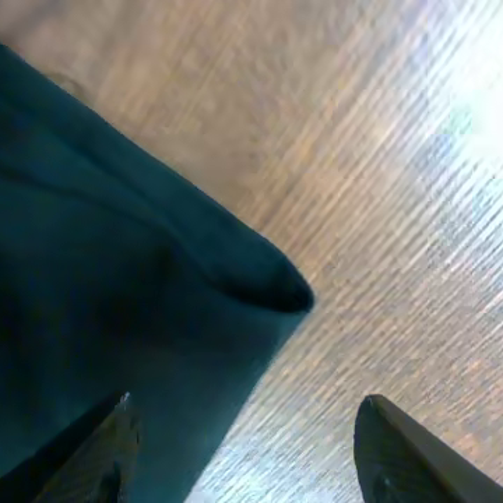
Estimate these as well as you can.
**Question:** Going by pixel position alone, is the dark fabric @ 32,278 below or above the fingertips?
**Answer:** above

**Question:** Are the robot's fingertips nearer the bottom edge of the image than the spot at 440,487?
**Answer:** no

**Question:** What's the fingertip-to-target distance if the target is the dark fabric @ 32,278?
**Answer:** 8.7 centimeters

